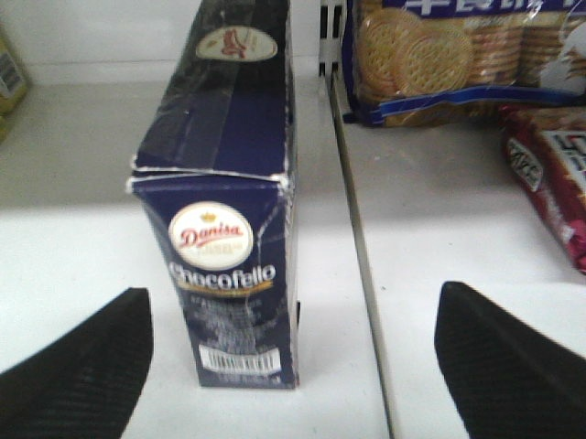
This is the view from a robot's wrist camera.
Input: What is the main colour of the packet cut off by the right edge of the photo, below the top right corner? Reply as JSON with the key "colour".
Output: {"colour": "red"}
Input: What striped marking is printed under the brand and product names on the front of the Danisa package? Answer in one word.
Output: Barcode
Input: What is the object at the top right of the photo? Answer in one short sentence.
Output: It is a pack of round biscuits.
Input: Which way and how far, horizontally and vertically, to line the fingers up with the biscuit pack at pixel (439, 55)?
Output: 3.9 inches right, 2.2 inches up
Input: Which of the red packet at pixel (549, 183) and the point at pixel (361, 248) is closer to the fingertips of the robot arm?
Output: the point at pixel (361, 248)
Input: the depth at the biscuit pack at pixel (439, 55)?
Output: ~12.0 inches
